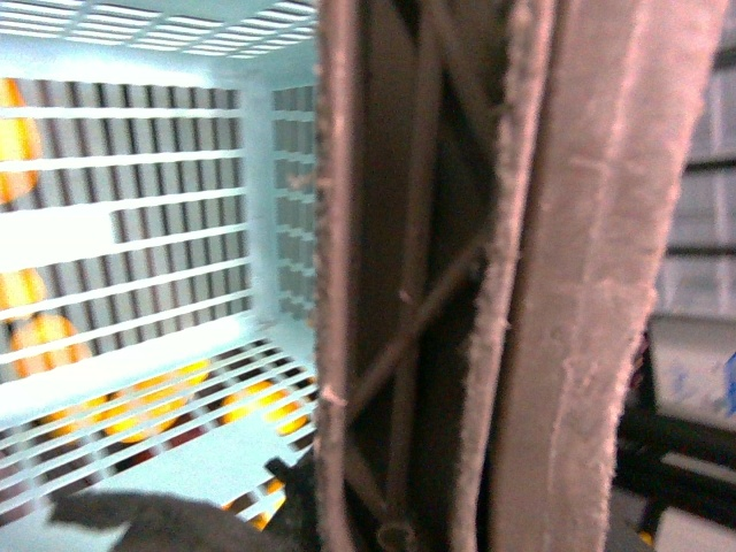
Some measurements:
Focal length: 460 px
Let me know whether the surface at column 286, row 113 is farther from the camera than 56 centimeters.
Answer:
No.
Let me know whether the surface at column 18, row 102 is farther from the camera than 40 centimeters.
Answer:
No.
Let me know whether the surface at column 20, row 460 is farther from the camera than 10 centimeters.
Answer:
Yes.
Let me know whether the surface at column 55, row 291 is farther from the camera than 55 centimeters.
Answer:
No.
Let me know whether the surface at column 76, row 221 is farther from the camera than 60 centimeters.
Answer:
No.
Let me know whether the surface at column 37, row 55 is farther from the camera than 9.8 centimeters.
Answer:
Yes.
